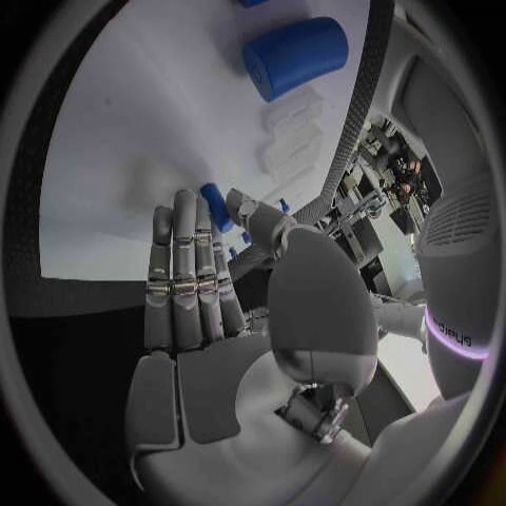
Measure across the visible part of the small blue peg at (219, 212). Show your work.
True size ≈ 4.1 cm
Opposite edges: (207, 183), (227, 231)
Size in the image = √((227 - 207)² + (231 - 183)²) = 52 px
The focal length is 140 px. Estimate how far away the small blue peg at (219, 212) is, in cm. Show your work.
Depth = focal length × true size / size in the image = 140 × 4.1 / 52 = 11.0 cm
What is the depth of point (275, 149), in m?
0.14
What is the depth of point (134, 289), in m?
0.22
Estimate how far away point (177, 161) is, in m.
0.10
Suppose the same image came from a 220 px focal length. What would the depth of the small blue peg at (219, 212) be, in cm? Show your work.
Depth = focal length × true size / size in the image = 220 × 4.1 / 52 = 17.3 cm
